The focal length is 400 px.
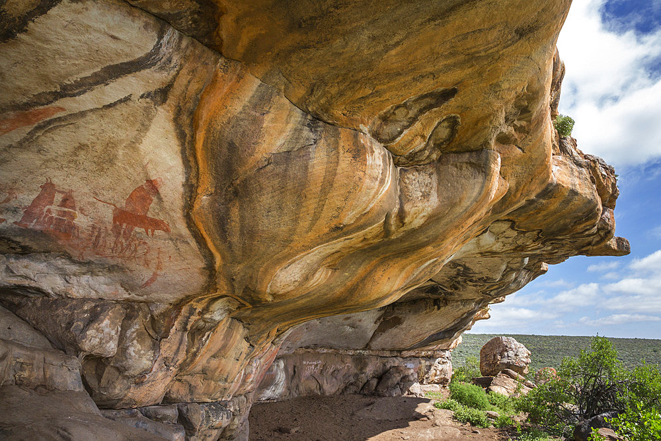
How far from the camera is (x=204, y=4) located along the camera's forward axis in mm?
2990

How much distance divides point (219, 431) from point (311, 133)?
467 centimetres

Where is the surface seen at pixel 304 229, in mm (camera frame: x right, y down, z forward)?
(-273, 90, 4148)

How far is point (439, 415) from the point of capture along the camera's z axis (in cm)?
1037

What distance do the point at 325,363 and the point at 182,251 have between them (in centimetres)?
755

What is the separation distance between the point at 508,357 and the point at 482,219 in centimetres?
1304

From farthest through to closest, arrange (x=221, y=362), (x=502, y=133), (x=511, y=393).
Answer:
(x=511, y=393) > (x=221, y=362) > (x=502, y=133)

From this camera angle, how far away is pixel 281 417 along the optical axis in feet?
29.4

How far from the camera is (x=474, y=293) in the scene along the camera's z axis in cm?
1029

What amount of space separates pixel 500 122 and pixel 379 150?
1462 mm

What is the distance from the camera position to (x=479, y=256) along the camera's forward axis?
841 cm

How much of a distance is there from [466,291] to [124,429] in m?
8.53

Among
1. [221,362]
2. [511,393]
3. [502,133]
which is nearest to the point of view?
[502,133]

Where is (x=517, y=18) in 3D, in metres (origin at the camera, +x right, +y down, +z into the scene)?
(1.55, -1.67, 3.29)

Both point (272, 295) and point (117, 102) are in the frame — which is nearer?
point (117, 102)

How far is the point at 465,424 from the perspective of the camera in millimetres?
9891

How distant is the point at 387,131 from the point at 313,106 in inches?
32.8

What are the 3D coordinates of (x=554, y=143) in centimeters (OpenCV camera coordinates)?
(366, -126, 648)

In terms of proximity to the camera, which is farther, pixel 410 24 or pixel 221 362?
pixel 221 362

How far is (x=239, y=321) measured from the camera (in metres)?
5.60

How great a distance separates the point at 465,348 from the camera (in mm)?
33938

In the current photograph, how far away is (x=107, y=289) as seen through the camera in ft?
13.2

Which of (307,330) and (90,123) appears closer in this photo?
(90,123)
